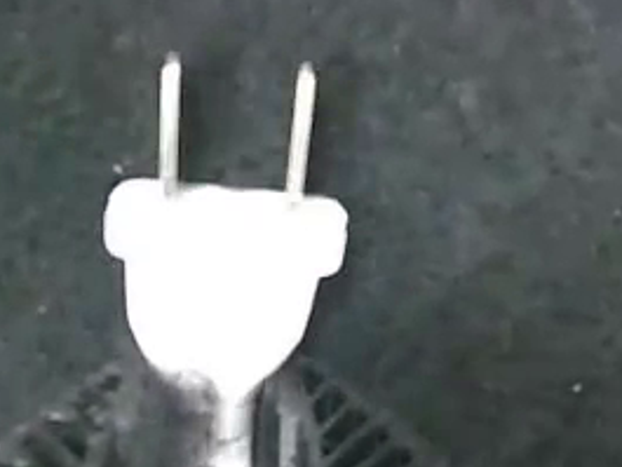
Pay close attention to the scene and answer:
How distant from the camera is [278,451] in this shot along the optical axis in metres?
0.115

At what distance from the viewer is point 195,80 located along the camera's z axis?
107mm

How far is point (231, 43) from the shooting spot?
106 millimetres

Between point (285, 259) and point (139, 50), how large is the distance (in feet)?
0.084

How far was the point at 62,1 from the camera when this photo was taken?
104 millimetres

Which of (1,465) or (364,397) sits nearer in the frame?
(1,465)

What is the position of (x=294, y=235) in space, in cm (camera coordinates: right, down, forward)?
(-0.2, 0.0, 10.9)

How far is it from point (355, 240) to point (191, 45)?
0.027 metres

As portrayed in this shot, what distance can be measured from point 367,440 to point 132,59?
0.045 m

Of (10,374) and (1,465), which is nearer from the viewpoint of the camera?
(1,465)

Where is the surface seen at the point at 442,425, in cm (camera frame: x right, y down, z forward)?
(1.5, 2.2, 12.1)

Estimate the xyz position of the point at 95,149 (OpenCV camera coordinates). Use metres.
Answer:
(-0.022, -0.009, 0.110)

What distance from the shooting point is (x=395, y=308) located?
0.382ft

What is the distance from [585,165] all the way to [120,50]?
0.160ft

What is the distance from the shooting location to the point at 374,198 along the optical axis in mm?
112

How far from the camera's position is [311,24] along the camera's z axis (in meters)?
0.106

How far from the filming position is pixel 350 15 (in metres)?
0.105

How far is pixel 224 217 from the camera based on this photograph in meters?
0.109

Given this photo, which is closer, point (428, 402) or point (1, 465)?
point (1, 465)

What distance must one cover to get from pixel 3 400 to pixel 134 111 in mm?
37
